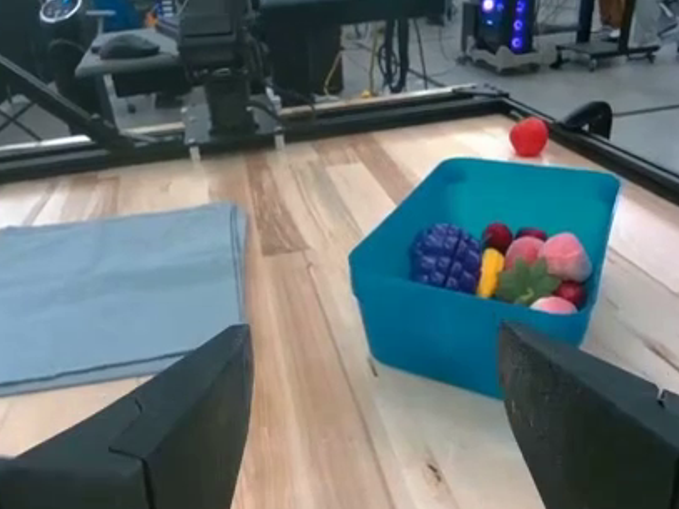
The side-to-side move that centers the gripper on the pink ball @ <564, 254> is 14 cm to the right.
Relative to my fingers, the grey cloth @ <85, 299> is on my left.
Looking through the camera, the grey cloth @ <85, 299> is about 40 cm away.
The gripper's remaining advance to be level with the pink ball @ <564, 254> is 22 cm.
